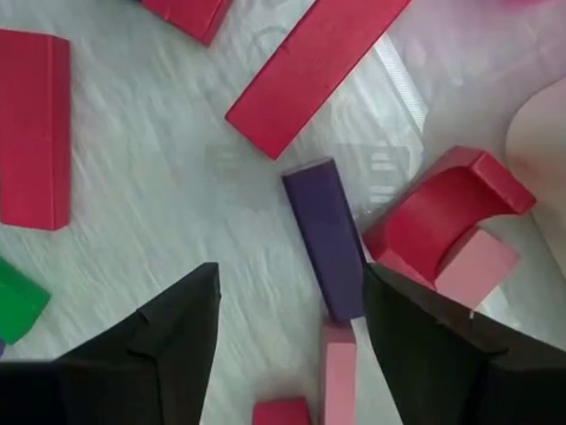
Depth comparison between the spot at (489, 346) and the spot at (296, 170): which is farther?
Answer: the spot at (296, 170)
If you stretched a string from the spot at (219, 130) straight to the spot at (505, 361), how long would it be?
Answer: 14.9 centimeters
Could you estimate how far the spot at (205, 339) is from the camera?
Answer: 8.7 centimeters
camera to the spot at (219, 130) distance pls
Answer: 18.0 centimeters
